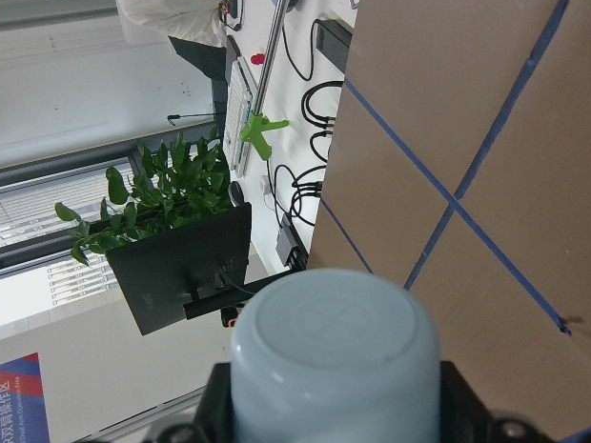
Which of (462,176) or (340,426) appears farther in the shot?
(462,176)

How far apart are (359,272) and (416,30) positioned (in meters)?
0.386

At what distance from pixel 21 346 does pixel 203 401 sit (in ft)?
8.983

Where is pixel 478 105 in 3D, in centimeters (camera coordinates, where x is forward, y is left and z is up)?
(40.5, -16.9, 10.8)

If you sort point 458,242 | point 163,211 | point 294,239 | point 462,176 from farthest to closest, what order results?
point 163,211, point 294,239, point 458,242, point 462,176

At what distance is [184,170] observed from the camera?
288.8cm

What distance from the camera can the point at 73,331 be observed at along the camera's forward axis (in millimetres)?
2430

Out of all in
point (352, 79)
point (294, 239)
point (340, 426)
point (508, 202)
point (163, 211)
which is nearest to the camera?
point (340, 426)

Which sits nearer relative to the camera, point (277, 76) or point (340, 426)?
point (340, 426)

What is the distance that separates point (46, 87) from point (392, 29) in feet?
11.058

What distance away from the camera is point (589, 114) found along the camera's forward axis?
1.034ft

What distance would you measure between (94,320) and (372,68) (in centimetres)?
240.1

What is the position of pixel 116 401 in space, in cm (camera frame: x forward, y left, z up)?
(222.0, 89.5, -90.3)

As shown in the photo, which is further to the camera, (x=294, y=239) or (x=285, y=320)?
(x=294, y=239)

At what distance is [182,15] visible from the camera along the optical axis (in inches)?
51.56

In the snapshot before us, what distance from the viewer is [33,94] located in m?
3.164

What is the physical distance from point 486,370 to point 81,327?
95.32 inches

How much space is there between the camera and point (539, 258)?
0.396m

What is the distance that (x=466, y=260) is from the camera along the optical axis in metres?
0.487

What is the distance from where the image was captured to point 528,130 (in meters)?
0.366

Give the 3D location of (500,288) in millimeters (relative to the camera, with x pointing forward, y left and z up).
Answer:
(452, -212, -69)

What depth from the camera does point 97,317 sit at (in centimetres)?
247.9

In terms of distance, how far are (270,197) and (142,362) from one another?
1528 millimetres
